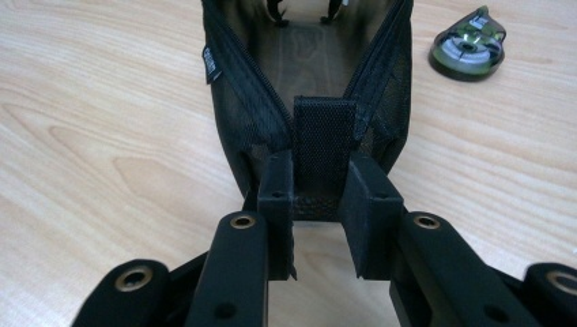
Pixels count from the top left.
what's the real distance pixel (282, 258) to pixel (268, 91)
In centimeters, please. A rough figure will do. 5
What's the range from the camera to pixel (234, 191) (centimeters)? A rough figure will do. 16
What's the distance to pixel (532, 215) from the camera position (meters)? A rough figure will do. 0.15
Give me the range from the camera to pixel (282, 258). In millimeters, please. 78
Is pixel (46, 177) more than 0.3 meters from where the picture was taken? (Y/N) N.
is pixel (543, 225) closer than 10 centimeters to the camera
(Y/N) N.
